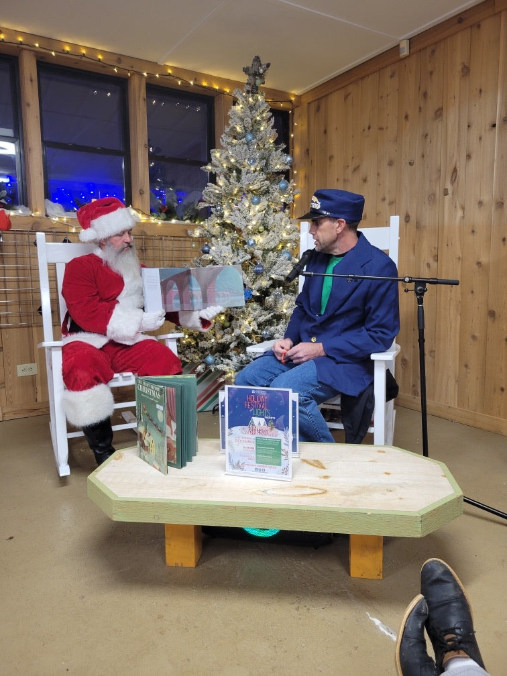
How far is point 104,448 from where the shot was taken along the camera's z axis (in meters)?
2.20

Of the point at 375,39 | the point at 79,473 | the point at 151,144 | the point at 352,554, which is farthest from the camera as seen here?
the point at 151,144

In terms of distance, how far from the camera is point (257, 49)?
3.15 m

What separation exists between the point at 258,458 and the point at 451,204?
7.14ft

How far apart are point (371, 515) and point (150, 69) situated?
328cm

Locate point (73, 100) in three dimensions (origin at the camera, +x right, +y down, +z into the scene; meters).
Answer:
(-1.23, -1.62, 3.32)

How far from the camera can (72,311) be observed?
2262 millimetres

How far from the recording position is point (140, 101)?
3.35 m

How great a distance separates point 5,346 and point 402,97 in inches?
116

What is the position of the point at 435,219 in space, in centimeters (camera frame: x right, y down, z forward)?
(110, -72, 296)

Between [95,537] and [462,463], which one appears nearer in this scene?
[95,537]

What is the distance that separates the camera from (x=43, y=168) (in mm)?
3234

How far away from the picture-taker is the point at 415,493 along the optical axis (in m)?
1.28

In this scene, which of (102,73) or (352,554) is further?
(102,73)

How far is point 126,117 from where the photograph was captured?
347 centimetres

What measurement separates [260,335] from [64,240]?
1343 millimetres

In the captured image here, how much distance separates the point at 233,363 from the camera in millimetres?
2941

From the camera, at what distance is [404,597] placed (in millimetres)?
1380

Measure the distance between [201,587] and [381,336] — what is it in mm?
1064

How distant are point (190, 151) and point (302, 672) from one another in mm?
3502

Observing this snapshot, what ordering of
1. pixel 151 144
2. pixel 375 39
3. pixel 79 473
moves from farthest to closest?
pixel 151 144 → pixel 375 39 → pixel 79 473

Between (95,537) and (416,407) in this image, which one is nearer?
(95,537)

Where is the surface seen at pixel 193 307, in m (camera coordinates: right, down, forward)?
(-0.30, -0.15, 2.45)
